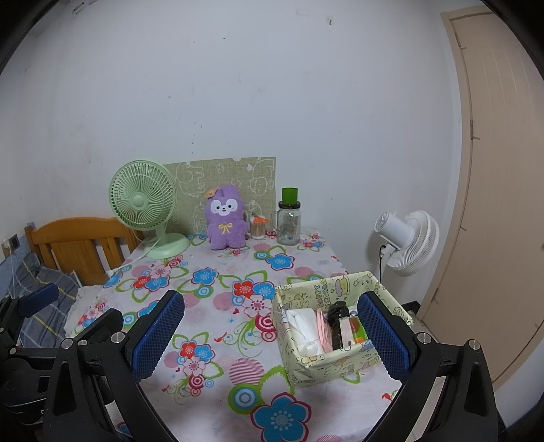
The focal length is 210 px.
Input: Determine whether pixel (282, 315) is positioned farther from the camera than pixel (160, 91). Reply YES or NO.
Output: NO.
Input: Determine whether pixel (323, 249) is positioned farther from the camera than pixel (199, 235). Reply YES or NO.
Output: NO.
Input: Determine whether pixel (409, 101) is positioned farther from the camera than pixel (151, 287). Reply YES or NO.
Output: YES.
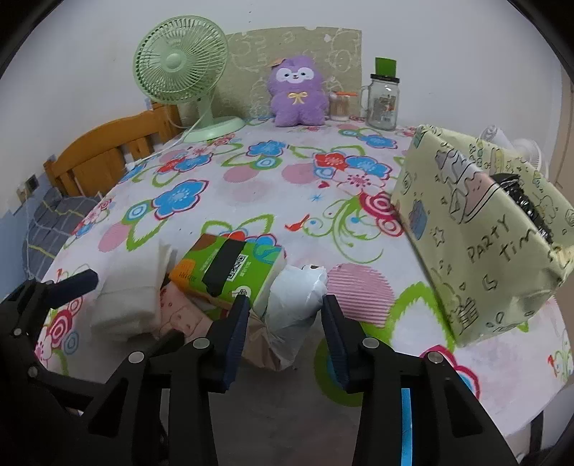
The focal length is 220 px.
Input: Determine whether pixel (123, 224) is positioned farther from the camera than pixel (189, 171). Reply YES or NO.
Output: NO.
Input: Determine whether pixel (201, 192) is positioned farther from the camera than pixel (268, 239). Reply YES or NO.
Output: YES.
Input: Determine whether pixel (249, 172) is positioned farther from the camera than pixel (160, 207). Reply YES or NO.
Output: YES.
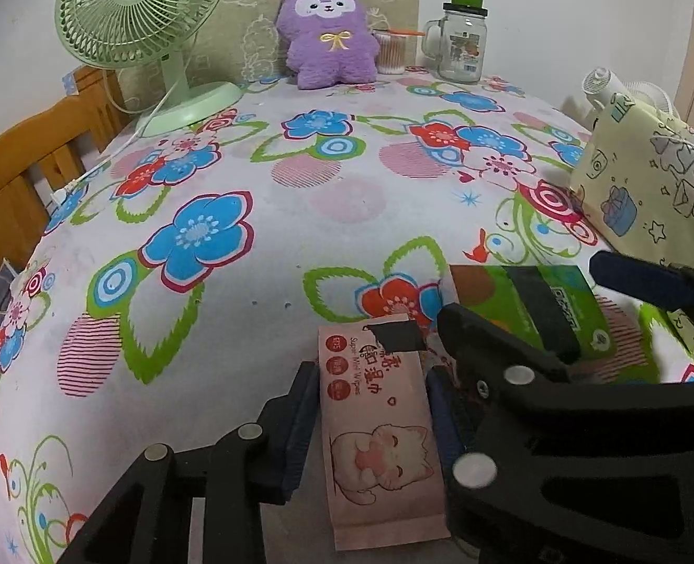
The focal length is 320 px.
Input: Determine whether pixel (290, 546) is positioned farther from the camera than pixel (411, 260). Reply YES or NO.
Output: NO.
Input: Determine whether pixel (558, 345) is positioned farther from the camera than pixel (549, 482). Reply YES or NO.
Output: YES.
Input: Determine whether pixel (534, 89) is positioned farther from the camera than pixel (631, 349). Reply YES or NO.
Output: YES.
